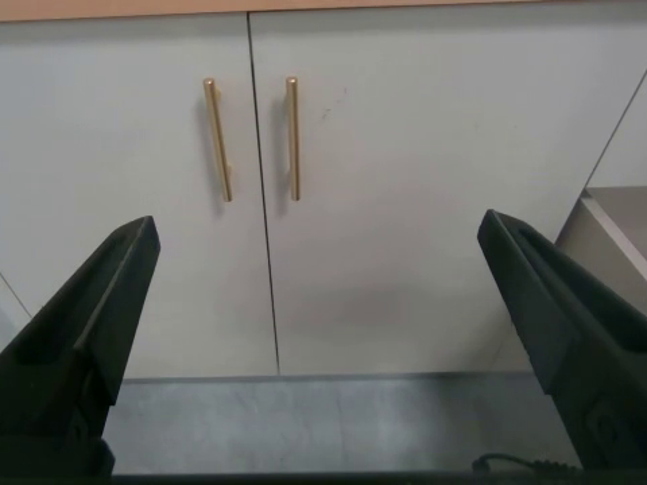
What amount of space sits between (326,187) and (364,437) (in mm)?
522

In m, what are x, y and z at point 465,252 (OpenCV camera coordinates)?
(0.181, 0.013, 0.584)

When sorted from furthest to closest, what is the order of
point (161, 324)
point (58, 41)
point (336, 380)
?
point (336, 380), point (161, 324), point (58, 41)

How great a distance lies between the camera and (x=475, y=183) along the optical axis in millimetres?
508

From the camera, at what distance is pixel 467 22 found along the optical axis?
38.4 centimetres

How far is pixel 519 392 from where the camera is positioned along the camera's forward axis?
2.882 feet

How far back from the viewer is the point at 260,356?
0.736 metres

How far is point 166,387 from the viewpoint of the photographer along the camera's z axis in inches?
32.36

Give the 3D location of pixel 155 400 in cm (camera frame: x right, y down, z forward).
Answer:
(-32.0, 30.1, 80.4)

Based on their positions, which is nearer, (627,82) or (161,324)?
(627,82)

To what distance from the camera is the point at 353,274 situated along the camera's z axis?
592 mm

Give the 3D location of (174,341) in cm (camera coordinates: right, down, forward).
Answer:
(-24.1, 15.9, 68.5)

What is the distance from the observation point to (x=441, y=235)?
0.558m

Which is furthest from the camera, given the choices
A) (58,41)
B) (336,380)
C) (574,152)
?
(336,380)

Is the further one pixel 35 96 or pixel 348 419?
pixel 348 419

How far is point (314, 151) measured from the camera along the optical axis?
457 millimetres

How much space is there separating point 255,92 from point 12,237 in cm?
38.3

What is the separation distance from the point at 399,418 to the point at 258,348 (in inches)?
12.31

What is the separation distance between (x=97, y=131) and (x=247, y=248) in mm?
219

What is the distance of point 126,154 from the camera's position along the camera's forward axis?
1.492 feet

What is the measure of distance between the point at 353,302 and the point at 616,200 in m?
0.346

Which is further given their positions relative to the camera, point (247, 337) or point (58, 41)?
point (247, 337)

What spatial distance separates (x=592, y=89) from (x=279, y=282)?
1.338ft
